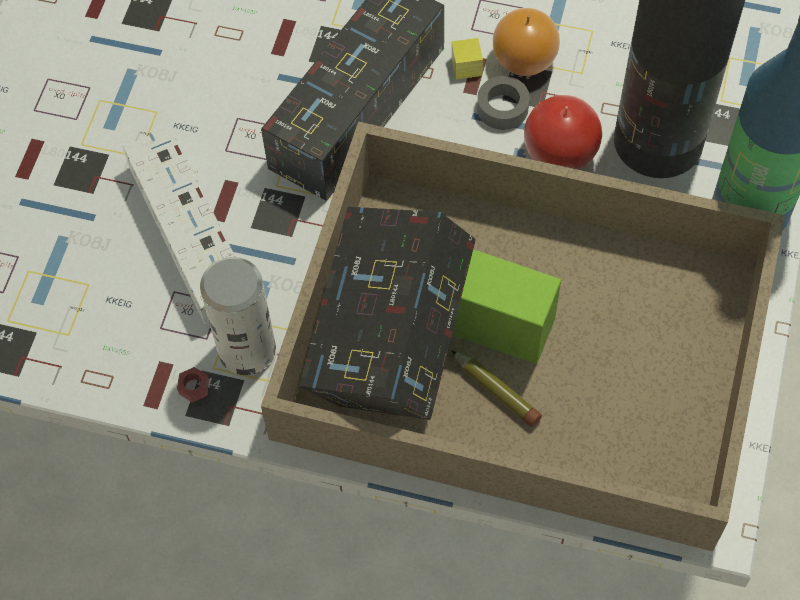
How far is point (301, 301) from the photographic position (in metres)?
1.36

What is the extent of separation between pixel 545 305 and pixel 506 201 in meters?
0.17

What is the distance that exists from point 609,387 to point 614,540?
143 millimetres

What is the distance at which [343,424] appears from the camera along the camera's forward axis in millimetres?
1303

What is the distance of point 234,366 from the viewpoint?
1391 mm

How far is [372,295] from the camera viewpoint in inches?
51.54

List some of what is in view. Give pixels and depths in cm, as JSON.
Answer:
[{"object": "cube", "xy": [467, 58], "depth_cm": 153.4}]

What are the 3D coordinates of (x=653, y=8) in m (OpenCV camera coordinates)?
(0.214, -0.246, 1.300)

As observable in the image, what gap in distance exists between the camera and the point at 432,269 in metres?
1.30

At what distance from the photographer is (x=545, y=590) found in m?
2.07

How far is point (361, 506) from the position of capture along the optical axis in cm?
212.7

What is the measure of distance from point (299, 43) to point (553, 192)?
0.33m

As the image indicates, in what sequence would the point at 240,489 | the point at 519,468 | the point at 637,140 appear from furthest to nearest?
the point at 240,489
the point at 637,140
the point at 519,468

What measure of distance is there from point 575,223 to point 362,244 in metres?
0.24

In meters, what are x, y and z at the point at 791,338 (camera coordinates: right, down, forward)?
(0.567, 0.056, 2.234)

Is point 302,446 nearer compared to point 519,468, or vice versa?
point 519,468

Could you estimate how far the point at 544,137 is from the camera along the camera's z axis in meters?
1.45

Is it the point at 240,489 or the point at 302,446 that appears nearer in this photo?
the point at 302,446
